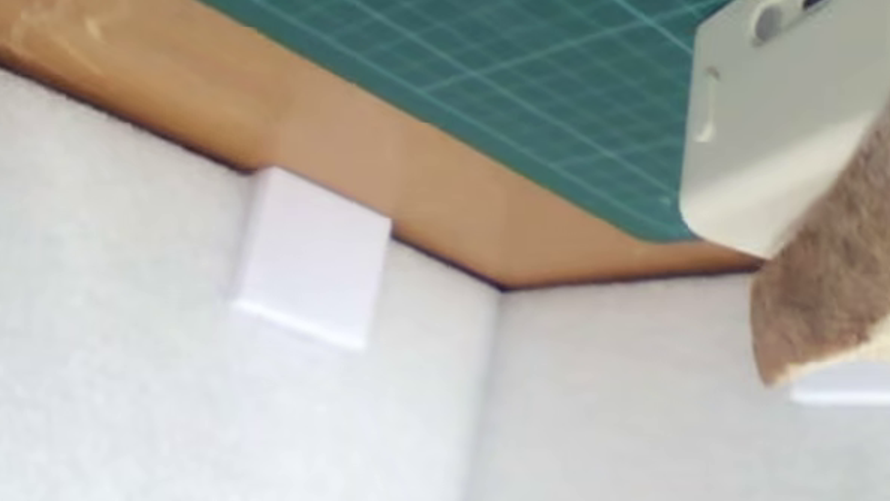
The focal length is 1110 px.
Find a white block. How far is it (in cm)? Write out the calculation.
Pixel: (319, 234)
Edge pixels: (294, 330), (325, 188)
Span in the image = √((325 - 294)² + (330 - 188)²) = 145 px
Actual span ≈ 6.6 cm
Distance from the camera = focal length × actual span / span in the image = 1110 × 6.6 / 145 = 50.5 cm
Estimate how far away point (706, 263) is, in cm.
50.7
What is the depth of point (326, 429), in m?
0.515
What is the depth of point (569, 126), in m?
0.400
